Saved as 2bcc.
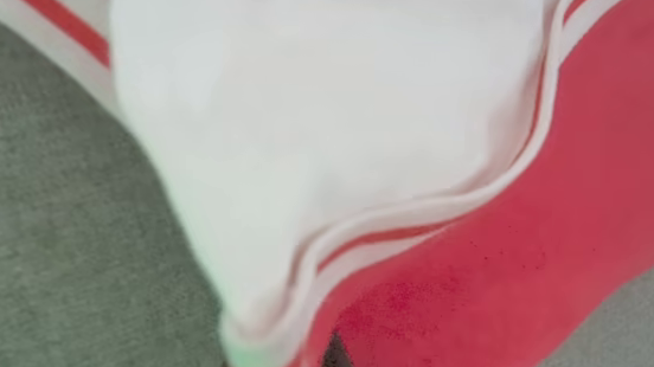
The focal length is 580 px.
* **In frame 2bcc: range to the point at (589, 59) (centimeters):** 18.7
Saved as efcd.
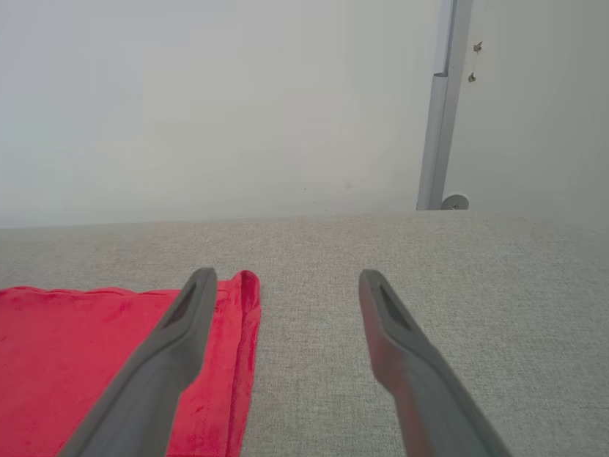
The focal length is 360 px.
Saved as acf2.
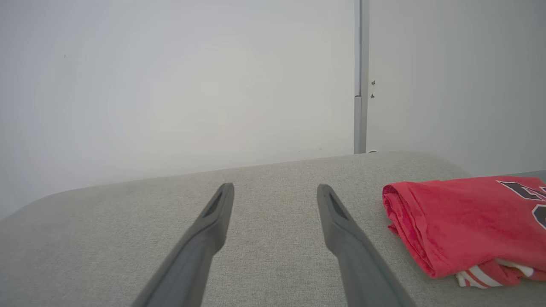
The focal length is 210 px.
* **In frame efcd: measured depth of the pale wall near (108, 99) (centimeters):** 45.6
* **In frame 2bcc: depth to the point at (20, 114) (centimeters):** 11.6
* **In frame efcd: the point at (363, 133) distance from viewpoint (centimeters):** 48.8
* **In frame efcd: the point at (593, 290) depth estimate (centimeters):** 25.8
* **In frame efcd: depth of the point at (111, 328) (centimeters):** 24.1
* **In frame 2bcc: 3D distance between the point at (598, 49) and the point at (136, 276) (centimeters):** 15.5
